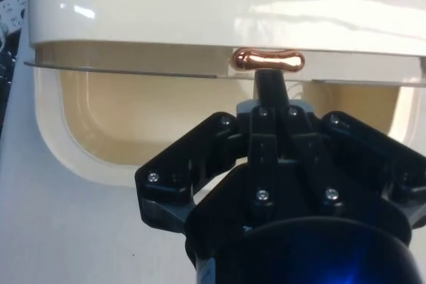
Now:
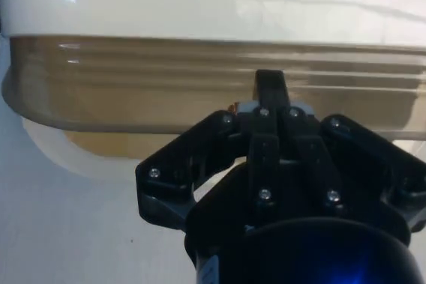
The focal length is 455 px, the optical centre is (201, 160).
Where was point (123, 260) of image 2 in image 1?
[124, 271]
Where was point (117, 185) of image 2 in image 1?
[120, 198]
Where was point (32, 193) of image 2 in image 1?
[40, 206]
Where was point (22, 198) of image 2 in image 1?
[31, 210]
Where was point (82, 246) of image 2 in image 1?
[86, 257]
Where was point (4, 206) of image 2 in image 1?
[13, 218]
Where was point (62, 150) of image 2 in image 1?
[73, 156]
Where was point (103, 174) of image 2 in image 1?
[110, 179]
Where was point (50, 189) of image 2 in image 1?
[57, 202]
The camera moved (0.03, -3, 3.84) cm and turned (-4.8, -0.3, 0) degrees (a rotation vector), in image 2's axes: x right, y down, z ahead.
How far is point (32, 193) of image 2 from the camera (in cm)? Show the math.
Match in image 1: (40, 206)
Lens distortion: small
Corrected for the turn = (40, 206) rotated by (4.8, 0.3, 0) degrees = (43, 168)
Shift in y = 168 - 193 = -25 px
Pixels from centre = 168 - 160 = 8 px
Depth = (focal length * move down - pixels from centre * move ahead) / shift = (455 * (-3) - 8 * 3.84) / (-25) = (-1365 - 30.72) / (-25) = -1395.72 / (-25) = 55.8 cm
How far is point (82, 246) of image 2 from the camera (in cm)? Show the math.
Match in image 1: (86, 257)
Lens distortion: small
Corrected for the turn = (86, 257) rotated by (4.8, 0.3, 0) degrees = (90, 218)
Shift in y = 218 - 246 = -28 px
Pixels from centre = 218 - 160 = 58 px
Depth = (focal length * move down - pixels from centre * move ahead) / shift = (455 * (-3) - 58 * 3.84) / (-28) = (-1365 - 222.72) / (-28) = -1587.72 / (-28) = 56.7 cm
